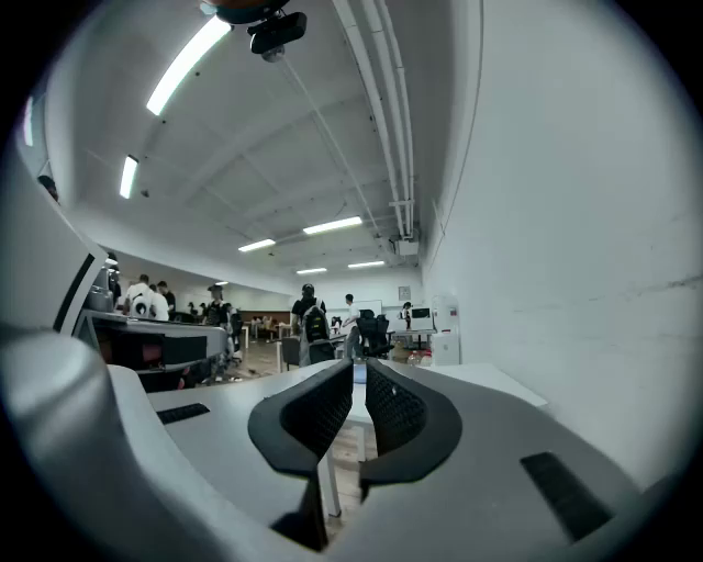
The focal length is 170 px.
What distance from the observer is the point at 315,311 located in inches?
77.18

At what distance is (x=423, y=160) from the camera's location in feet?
7.579

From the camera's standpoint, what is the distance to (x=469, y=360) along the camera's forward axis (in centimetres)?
133.0

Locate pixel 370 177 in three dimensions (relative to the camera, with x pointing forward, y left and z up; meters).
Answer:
(2.834, -0.202, 1.946)

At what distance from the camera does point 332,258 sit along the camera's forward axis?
18.548ft

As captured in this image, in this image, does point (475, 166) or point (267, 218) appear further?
point (267, 218)

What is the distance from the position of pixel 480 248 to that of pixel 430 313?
2.971 m

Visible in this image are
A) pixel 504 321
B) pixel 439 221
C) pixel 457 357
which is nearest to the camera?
pixel 504 321

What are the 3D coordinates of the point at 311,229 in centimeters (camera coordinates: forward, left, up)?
(322.5, 98.7, 102.7)

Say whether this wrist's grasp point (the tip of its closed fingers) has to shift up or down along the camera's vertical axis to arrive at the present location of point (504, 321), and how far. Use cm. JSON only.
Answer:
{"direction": "down", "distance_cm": 18.4}

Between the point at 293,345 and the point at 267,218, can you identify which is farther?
the point at 267,218

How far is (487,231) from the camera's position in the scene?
2.957ft

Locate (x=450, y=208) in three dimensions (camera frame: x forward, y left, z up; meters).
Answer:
(1.586, -0.984, 0.785)

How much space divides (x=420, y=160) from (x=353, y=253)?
142.02 inches

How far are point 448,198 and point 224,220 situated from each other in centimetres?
519.4

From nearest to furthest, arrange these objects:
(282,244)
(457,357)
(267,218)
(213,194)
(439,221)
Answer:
(457,357) < (439,221) < (213,194) < (267,218) < (282,244)

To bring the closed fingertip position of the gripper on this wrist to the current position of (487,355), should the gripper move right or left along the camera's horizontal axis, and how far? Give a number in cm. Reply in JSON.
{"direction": "right", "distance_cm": 93.6}

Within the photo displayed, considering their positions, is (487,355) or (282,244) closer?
(487,355)

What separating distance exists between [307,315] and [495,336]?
1844 millimetres

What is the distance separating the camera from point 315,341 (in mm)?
1838

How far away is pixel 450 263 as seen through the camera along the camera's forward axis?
76.25 inches

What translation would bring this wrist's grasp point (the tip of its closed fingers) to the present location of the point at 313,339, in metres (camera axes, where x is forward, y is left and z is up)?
(1.825, 0.561, -0.678)

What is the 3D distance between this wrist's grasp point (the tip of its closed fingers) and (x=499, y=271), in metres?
1.103

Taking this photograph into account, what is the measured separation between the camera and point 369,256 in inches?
215.29

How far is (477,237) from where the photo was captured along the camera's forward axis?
1.071 meters

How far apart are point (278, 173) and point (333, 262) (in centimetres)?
332.5

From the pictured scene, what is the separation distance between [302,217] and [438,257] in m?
3.348
